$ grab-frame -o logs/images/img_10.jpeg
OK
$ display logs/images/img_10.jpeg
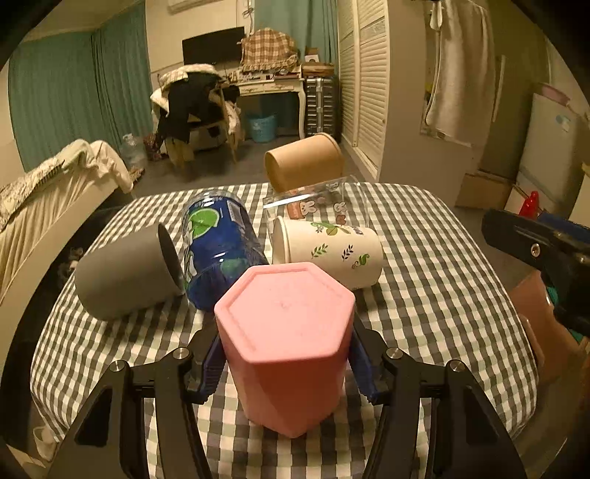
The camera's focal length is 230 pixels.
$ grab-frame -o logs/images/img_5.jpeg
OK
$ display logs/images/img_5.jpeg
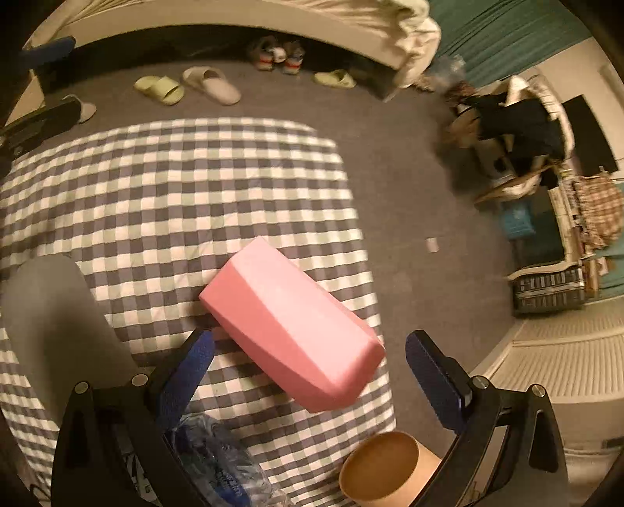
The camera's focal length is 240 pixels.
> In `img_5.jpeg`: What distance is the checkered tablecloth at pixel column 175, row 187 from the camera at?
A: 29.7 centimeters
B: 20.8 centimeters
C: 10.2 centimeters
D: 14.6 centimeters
D
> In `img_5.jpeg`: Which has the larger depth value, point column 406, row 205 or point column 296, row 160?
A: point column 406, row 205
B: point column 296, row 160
A
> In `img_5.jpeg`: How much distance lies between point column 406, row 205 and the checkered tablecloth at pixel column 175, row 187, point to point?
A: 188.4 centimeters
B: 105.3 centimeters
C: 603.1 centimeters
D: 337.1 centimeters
B
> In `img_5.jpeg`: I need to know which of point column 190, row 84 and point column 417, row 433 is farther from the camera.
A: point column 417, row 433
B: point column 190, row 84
A
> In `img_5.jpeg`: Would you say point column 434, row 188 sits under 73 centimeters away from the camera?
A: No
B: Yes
A
